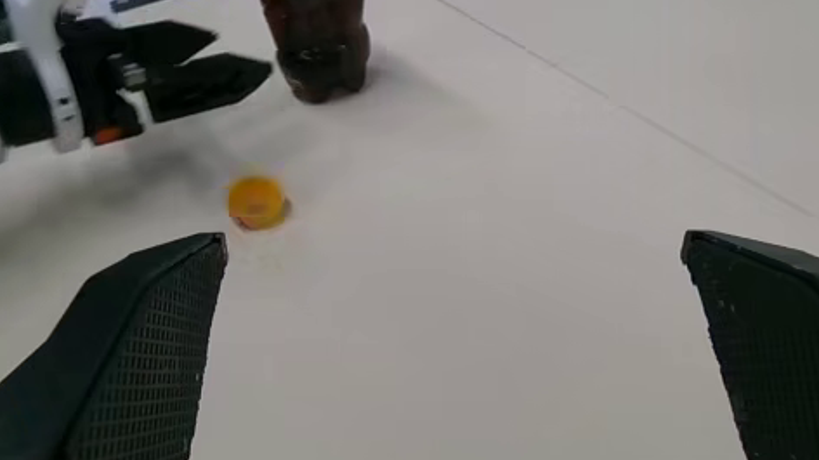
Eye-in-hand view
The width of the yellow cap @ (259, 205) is 0.030 m.
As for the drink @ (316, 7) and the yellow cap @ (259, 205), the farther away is the drink.
